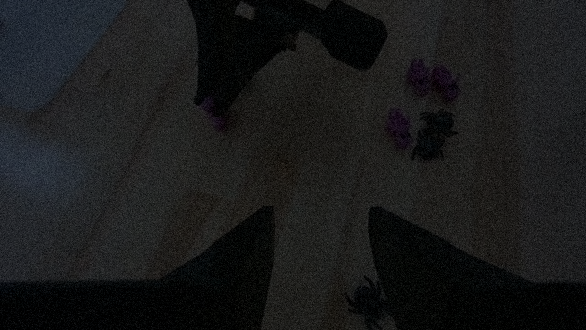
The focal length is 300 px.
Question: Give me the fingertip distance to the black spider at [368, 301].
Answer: The straight-line distance between the gripper tips and the black spider at [368, 301] is 4.7 inches.

